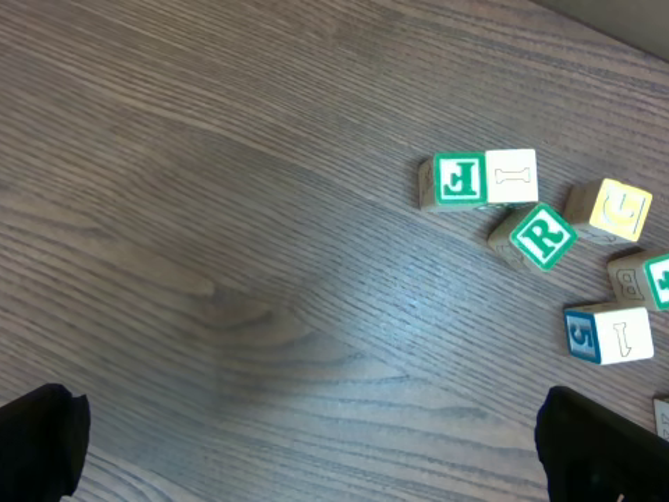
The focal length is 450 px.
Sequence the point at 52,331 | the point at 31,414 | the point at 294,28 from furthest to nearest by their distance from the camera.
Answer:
1. the point at 294,28
2. the point at 52,331
3. the point at 31,414

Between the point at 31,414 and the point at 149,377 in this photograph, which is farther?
the point at 149,377

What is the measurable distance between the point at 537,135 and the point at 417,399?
186mm

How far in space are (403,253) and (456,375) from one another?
0.08 meters

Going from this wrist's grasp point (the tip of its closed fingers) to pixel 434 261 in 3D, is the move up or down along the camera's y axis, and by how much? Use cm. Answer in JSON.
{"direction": "up", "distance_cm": 2.7}

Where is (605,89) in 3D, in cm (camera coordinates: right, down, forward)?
(17.7, -10.5, 31.1)

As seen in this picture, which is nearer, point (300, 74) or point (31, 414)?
point (31, 414)

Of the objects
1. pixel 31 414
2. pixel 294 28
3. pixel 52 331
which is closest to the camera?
pixel 31 414

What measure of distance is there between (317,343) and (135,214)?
140 mm

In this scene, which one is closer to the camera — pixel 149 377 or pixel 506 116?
pixel 149 377

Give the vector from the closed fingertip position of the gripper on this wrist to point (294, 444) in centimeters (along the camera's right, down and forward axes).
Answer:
(-1.5, 8.5, 18.3)

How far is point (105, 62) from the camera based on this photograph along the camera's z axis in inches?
10.95

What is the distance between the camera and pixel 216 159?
0.28m

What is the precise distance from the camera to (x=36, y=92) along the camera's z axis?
27.2 centimetres

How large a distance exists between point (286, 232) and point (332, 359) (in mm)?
84

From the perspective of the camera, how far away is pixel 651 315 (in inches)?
12.01

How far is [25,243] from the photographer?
0.27 m

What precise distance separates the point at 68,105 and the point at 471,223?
10.55 inches

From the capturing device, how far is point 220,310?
0.28m

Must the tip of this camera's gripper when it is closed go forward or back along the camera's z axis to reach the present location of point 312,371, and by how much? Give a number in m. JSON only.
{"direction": "forward", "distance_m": 0.186}

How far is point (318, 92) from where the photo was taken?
29.1 centimetres

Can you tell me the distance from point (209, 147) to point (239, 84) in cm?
4.5

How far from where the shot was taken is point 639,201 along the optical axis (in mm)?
275

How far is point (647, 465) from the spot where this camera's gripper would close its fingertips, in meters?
0.06

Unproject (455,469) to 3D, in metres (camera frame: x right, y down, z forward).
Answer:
(0.074, 0.136, 0.287)

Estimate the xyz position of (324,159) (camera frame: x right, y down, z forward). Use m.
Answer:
(-0.007, -0.058, 0.289)

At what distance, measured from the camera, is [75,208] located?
271 millimetres
